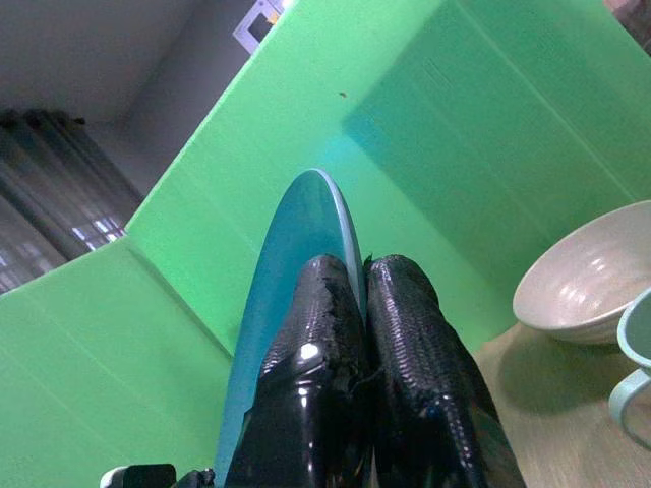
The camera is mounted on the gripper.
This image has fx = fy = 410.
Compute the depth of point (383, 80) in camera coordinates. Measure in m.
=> 0.461 m
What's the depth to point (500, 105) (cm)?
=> 42.6 cm
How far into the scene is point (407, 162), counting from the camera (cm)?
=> 47.5 cm
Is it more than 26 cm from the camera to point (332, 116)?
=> yes
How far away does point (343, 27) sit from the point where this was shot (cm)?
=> 46.1 cm
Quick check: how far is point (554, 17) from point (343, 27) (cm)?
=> 21.3 cm
